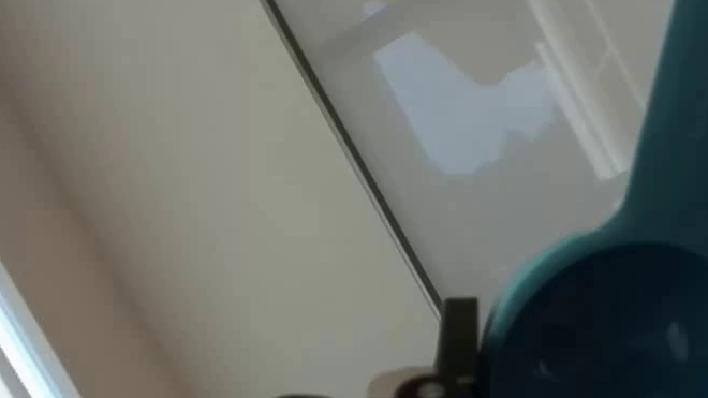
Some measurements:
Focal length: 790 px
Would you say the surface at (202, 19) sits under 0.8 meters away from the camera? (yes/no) no
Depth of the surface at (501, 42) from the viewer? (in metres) The z-distance from the camera to the surface at (501, 42) is 1.7 meters.
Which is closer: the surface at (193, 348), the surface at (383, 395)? Comparing the surface at (193, 348) with the surface at (383, 395), the nearer to the camera is the surface at (383, 395).
